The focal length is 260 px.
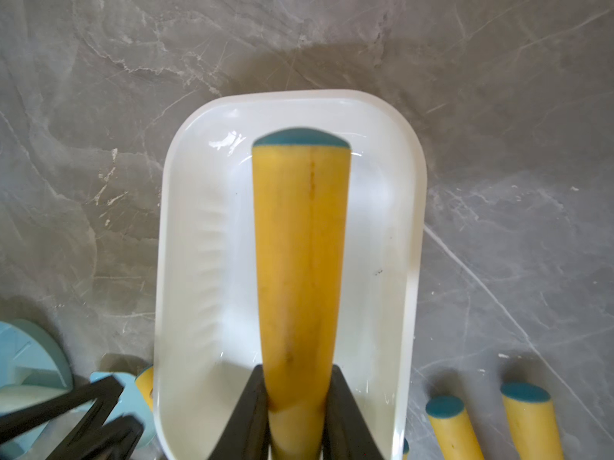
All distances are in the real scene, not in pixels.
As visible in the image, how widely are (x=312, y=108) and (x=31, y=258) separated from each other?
1.217 ft

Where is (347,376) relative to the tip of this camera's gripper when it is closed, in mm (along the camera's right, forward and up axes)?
(38, 116, -59)

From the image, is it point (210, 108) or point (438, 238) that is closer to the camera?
point (210, 108)

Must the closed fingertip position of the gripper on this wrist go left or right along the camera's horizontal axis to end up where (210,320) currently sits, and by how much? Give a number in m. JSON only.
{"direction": "left", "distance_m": 0.077}

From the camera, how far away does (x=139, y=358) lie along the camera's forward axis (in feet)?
0.850

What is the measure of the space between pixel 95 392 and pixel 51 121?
0.286 m

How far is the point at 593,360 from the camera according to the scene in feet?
0.597

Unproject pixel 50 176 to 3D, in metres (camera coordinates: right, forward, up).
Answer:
(-0.295, 0.279, 0.057)

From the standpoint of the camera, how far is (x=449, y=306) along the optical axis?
7.76 inches

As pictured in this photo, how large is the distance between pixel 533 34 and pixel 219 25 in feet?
0.794

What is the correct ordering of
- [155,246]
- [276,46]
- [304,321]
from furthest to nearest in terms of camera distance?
[155,246] > [276,46] > [304,321]

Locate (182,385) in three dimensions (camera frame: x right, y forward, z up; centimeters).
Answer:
(-9.2, 18.5, -10.7)

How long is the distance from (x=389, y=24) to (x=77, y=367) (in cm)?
44.3

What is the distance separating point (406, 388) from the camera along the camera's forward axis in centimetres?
14.1

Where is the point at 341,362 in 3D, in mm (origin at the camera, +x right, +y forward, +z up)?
(27, 212, -100)

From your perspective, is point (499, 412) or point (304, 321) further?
point (499, 412)

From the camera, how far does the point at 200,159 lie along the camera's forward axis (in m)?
0.185

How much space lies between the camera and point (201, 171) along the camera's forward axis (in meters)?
0.190

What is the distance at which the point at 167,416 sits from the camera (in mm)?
174

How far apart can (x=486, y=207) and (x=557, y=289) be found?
0.219 feet

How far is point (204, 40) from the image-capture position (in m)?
0.235

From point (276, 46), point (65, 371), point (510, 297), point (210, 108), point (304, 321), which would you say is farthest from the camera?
point (65, 371)

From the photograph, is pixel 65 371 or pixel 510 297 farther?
pixel 65 371

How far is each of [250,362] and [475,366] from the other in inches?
6.94

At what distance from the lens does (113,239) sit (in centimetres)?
26.3

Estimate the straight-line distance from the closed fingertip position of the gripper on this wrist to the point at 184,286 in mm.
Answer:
125

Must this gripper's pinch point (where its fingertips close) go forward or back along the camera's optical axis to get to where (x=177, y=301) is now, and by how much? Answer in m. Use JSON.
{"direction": "forward", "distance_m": 0.085}
